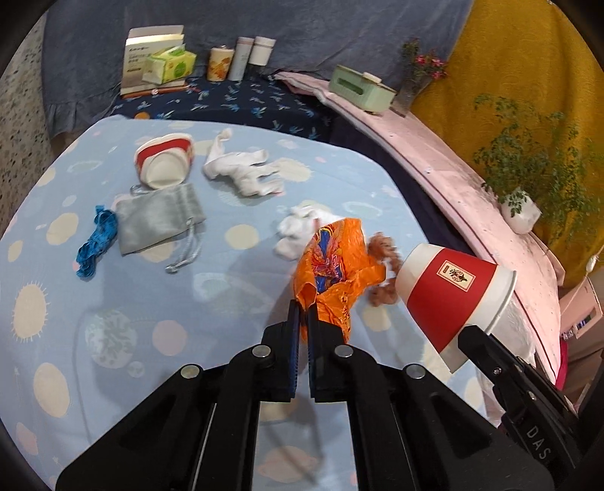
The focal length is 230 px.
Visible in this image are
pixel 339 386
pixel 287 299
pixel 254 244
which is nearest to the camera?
pixel 339 386

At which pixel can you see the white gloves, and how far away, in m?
[242, 173], 0.250 m

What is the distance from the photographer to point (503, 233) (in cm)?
48.9

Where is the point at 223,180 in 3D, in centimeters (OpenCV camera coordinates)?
(-10.2, -8.3, 28.0)

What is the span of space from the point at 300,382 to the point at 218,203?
207 mm

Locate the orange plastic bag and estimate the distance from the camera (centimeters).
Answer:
(332, 264), 16.2 centimeters

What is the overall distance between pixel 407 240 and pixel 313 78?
2.916ft

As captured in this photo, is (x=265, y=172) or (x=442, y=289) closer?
(x=442, y=289)

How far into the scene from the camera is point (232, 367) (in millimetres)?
68

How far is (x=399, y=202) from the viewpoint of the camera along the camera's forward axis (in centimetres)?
40.0

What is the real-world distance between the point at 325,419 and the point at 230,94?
0.783m

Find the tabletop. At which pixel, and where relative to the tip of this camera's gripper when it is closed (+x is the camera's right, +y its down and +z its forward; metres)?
(227, 287), offset (-0.067, 0.003, 0.065)

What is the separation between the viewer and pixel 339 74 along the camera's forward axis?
1.980ft

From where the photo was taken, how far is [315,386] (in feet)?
0.222

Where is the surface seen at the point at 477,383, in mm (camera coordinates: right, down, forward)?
(233, 184, 202)

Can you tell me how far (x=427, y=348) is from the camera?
0.719 ft

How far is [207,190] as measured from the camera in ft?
0.856

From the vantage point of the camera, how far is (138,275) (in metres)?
0.170

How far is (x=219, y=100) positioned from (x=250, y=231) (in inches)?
20.24

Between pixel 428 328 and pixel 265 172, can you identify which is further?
pixel 265 172
